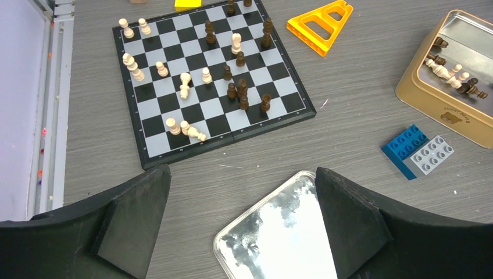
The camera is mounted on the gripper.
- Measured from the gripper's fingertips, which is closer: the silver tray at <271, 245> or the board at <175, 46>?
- The silver tray.
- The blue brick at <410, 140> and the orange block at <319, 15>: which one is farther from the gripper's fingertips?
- The orange block.
